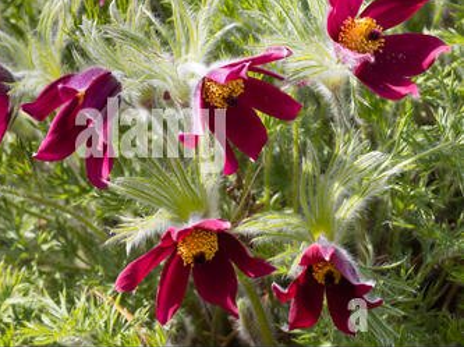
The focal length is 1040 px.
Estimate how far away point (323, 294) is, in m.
0.426
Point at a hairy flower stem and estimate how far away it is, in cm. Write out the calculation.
Location: (258, 311)
Opposite edges: (241, 273), (272, 346)
Size in the image = √((272 - 241)² + (346 - 273)²) = 79 px
Physical size ≈ 3.6 cm
Depth = focal length · physical size / size in the image = 1040 · 3.6 / 79 = 47.4 cm
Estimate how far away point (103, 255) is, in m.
0.531
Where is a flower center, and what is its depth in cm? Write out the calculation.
Location: (361, 35)
Opposite edges: (340, 28), (385, 42)
Size in the image = √((385 - 340)² + (42 - 28)²) = 47 px
Physical size ≈ 1.9 cm
Depth = focal length · physical size / size in the image = 1040 · 1.9 / 47 = 42.0 cm
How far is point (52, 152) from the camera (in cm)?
41.8
